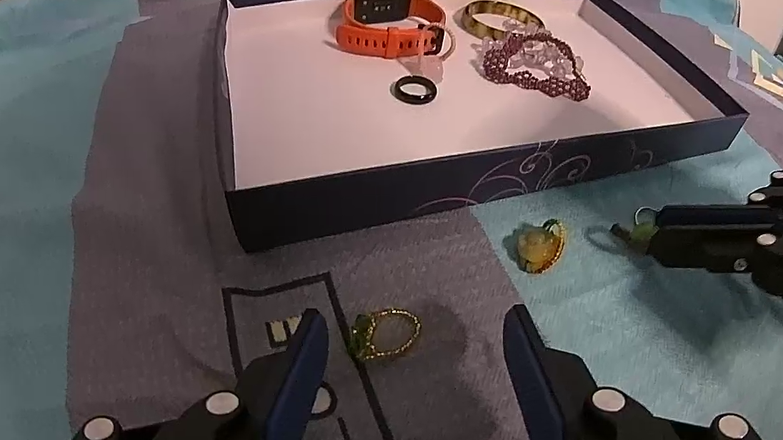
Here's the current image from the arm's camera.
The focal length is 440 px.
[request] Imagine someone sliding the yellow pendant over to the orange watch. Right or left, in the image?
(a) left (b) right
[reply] (a)
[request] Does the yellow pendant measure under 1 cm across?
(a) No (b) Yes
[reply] (a)
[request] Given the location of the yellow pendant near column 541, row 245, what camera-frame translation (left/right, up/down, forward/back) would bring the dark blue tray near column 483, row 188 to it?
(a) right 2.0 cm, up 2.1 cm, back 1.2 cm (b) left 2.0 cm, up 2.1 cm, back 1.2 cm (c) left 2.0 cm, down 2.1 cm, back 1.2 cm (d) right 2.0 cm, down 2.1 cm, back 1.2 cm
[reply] (d)
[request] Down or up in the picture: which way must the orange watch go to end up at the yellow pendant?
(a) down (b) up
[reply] (a)
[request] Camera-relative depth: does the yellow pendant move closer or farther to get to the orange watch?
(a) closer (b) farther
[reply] (b)
